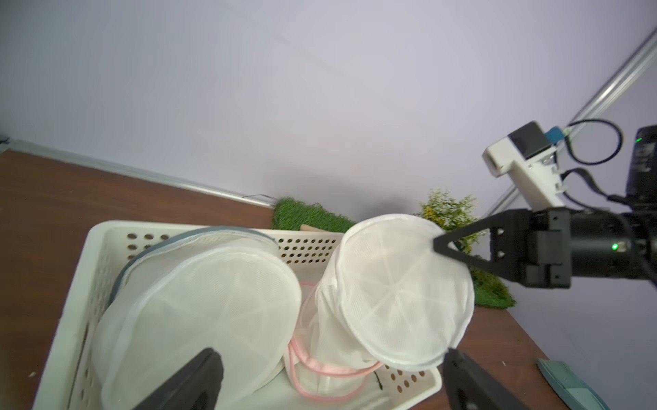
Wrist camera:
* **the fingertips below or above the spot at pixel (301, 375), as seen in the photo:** Above
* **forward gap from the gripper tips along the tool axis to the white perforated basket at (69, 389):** 21 mm
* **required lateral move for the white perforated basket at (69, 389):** Left
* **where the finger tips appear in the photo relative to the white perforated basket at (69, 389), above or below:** Above
